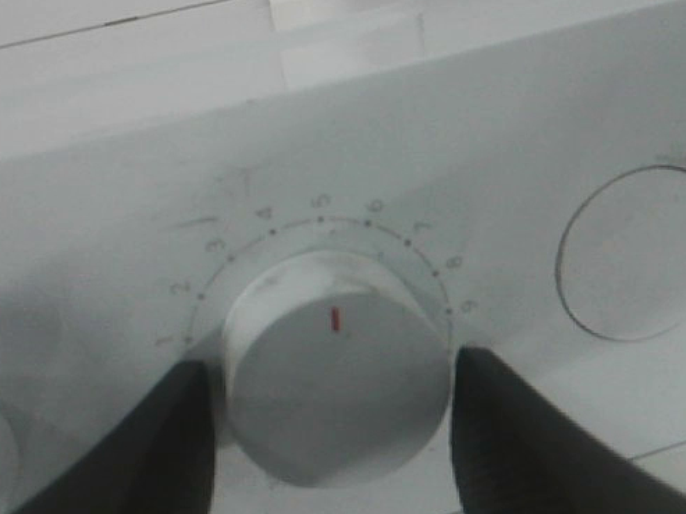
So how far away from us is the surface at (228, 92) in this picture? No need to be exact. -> 12 centimeters
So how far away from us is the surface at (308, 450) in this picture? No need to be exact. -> 11 centimeters
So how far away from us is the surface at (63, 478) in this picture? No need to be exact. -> 8 centimeters
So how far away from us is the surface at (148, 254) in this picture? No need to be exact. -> 11 centimeters
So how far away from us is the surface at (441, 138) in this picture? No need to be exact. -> 12 centimeters
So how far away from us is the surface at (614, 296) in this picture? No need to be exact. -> 13 centimeters
